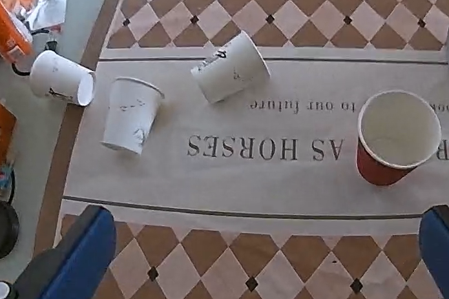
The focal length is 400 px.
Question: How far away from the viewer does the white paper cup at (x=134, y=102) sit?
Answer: about 49.4 centimetres

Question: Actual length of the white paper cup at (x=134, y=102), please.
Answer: about 9.5 centimetres

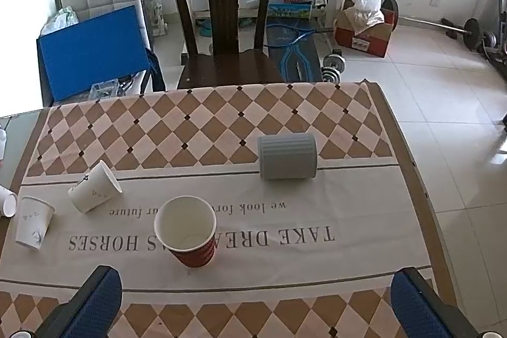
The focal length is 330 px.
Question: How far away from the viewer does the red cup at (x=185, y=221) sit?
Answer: about 48.3 centimetres

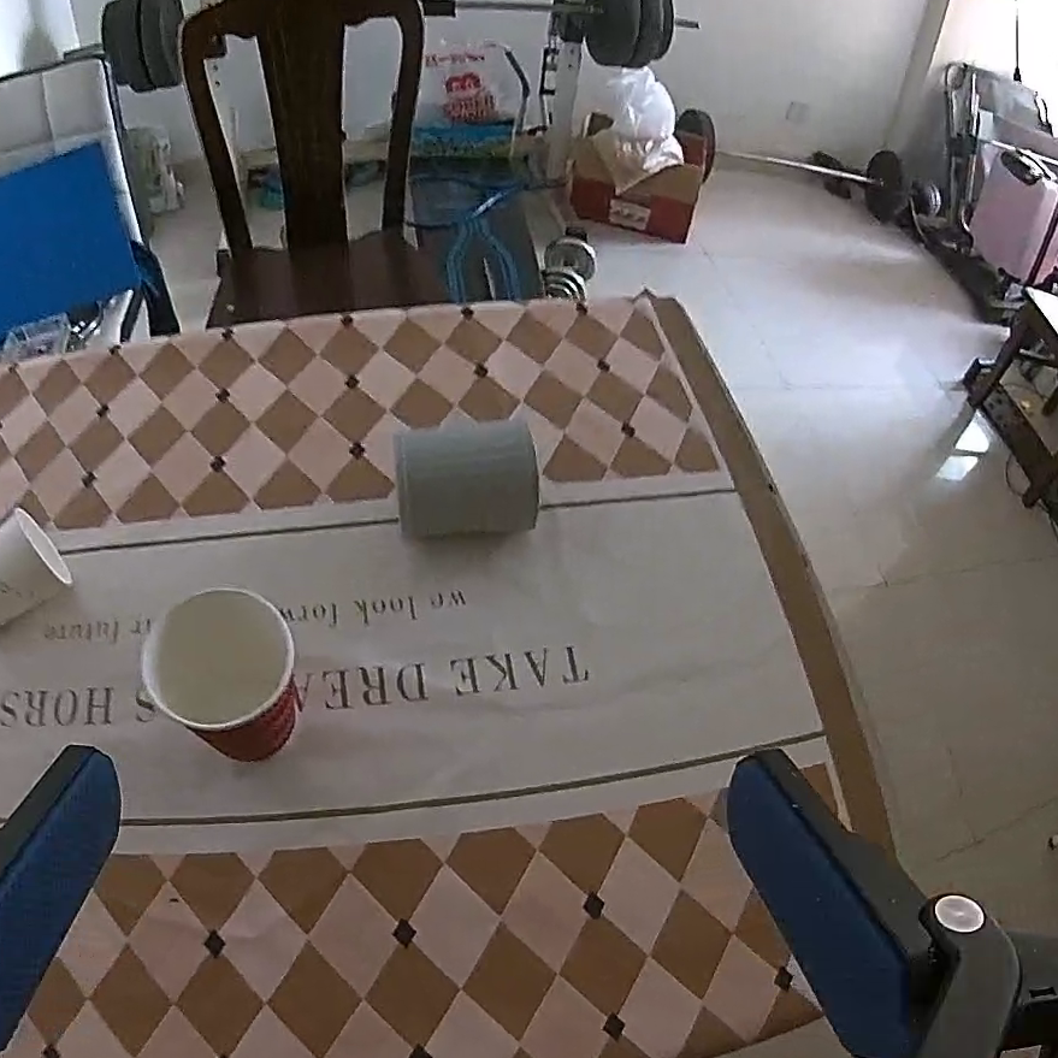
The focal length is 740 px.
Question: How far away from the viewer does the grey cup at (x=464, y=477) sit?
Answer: about 53.1 centimetres

